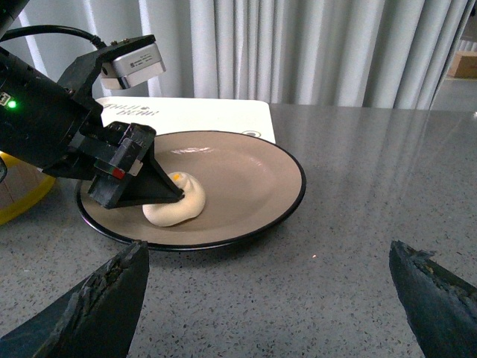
How far apart are the fingertips and the yellow-rimmed wooden steamer basket at pixel (24, 186)?
A: 33 centimetres
B: 82 centimetres
C: 129 centimetres
D: 52 centimetres
A: 33 centimetres
Along the direction of approach, how far does the beige plate at pixel (252, 182) lie ahead of the tips?
A: 15 centimetres
B: 7 centimetres
C: 11 centimetres
D: 22 centimetres
D: 22 centimetres
